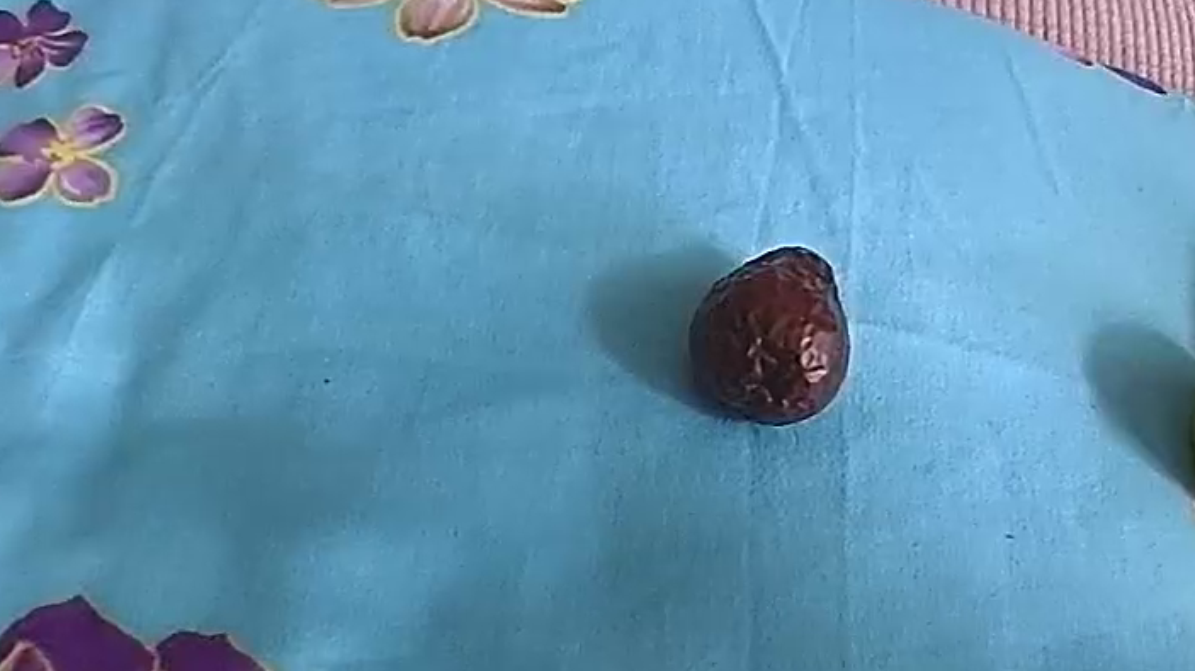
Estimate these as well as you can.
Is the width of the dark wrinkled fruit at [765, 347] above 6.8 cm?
No

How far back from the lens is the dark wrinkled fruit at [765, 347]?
20.8 cm

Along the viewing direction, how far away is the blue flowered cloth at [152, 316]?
22.1 cm

